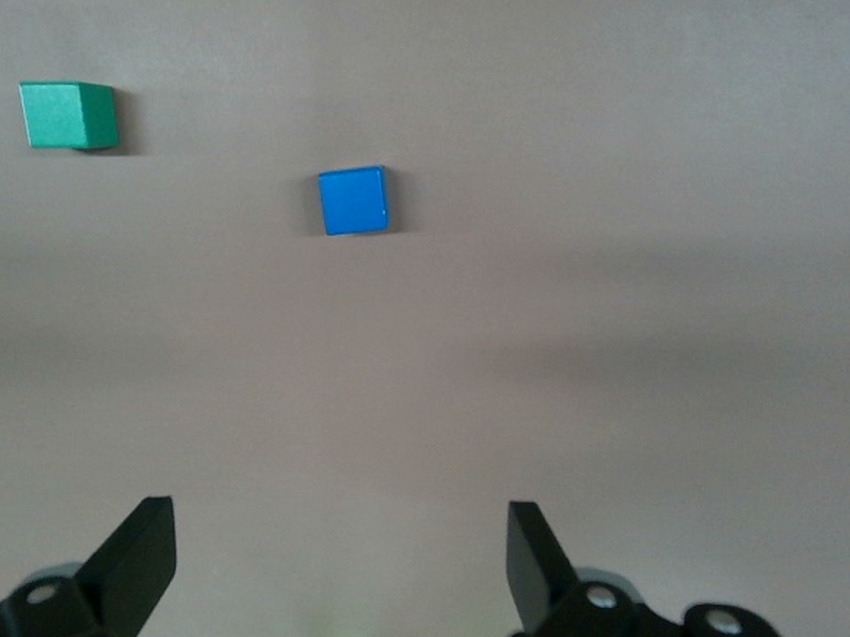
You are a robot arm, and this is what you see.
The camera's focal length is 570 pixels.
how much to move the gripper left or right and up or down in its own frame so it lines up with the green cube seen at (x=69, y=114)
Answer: 23.3 centimeters left, then 17.8 centimeters up
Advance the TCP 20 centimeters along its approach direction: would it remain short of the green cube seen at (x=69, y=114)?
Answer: Yes
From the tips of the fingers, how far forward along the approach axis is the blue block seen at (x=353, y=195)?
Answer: 30.8 centimeters
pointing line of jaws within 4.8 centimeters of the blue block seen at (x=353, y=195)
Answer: No
